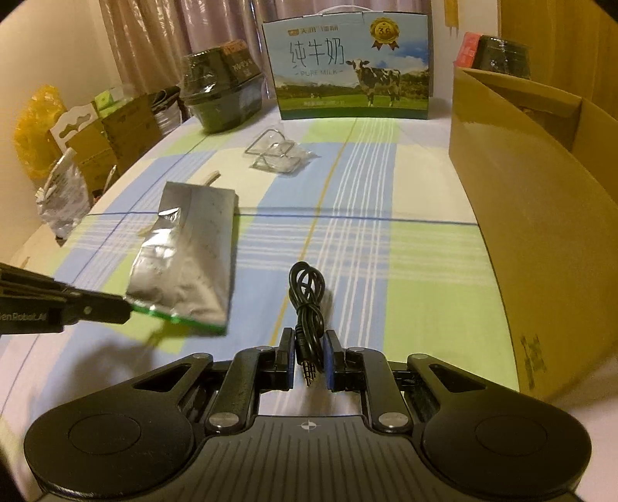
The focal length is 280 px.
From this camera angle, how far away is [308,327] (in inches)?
5.26

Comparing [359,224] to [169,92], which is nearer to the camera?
[359,224]

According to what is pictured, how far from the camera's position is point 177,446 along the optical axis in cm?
4.5

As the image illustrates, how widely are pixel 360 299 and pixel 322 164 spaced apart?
203mm

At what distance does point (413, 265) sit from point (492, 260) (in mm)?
68

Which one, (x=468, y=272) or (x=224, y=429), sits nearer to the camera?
(x=224, y=429)

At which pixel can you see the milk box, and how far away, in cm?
(353, 66), 37.9 cm

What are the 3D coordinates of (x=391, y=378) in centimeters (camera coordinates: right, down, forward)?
(2.4, 3.1, 7.4)

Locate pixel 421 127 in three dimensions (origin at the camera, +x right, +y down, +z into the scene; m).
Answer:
(0.179, -0.218, 0.388)

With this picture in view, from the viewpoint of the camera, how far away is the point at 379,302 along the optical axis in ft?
0.622

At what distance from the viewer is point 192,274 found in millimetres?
198

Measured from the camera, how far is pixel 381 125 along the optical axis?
0.408 meters

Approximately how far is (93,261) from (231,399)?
32.3 centimetres

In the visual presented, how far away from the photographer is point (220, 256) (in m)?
0.218

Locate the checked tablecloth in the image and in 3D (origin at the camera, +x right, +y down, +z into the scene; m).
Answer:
(386, 251), at (0.063, -0.013, 0.221)

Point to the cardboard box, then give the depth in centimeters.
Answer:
(522, 216), 15.0 centimeters

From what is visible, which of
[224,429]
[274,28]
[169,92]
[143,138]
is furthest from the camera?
[169,92]

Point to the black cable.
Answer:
[307, 297]

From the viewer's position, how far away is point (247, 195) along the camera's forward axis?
0.310 m

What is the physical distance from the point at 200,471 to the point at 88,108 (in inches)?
66.43

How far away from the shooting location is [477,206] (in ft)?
0.748
